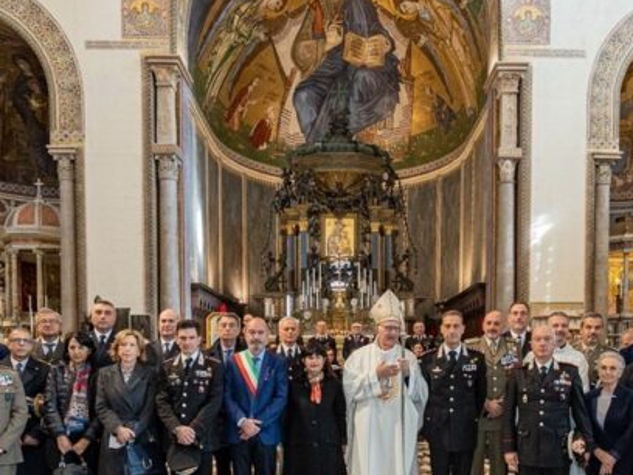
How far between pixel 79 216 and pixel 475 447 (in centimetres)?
1077

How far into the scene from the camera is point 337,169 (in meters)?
20.2

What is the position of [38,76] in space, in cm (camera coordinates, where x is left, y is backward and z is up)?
(791, -1647, 449)

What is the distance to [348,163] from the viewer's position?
2018 centimetres

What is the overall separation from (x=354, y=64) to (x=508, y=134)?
901cm

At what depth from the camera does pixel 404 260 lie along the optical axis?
67.9ft

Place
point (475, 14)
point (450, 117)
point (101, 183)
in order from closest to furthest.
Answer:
point (101, 183), point (475, 14), point (450, 117)

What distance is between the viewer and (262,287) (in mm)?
21140

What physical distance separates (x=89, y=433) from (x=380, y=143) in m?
19.4

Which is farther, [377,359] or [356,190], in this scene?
[356,190]

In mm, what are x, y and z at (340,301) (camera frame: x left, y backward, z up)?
(-806, -19411, -2243)

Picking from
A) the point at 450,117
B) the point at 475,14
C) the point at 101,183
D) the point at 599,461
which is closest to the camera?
the point at 599,461

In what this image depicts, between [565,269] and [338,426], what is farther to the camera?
[565,269]

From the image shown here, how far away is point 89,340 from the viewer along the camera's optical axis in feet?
15.7

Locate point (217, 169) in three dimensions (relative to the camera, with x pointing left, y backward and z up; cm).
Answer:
(328, -1915, 218)

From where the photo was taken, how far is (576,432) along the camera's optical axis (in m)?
4.20

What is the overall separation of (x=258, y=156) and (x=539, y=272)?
1199 centimetres

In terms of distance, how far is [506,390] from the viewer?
14.5ft

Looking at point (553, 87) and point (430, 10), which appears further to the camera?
point (430, 10)

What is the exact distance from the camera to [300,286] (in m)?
20.1

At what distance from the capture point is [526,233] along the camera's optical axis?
1323 cm

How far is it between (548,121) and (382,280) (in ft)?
28.7

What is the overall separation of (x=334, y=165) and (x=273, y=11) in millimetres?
5204
